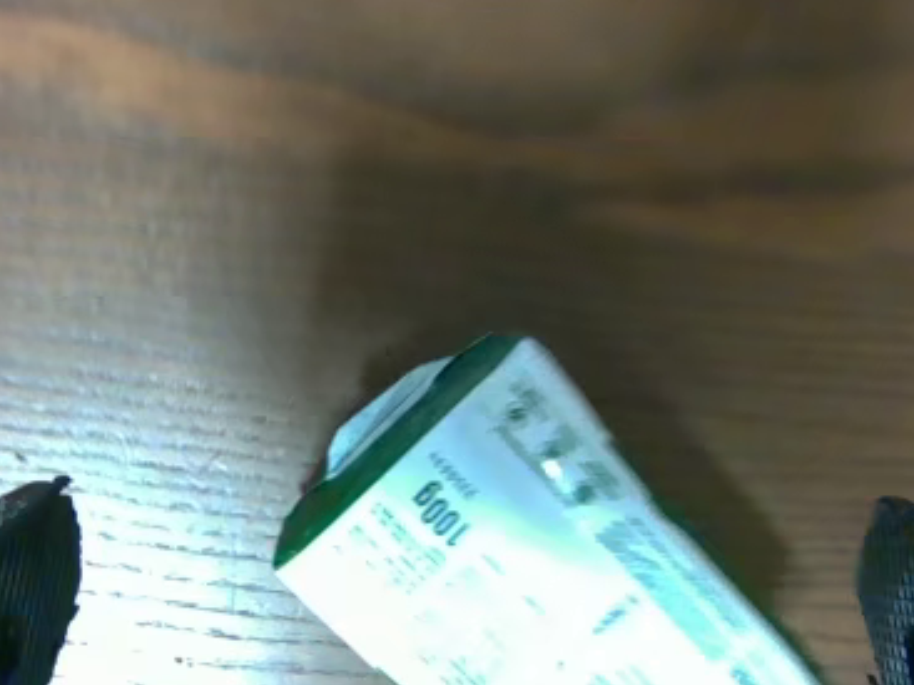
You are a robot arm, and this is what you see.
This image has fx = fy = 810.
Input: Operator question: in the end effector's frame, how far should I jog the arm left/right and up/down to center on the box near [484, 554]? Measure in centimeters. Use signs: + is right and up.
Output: (0.4, -2.8)
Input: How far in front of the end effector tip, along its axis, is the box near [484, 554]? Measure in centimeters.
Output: 3.0
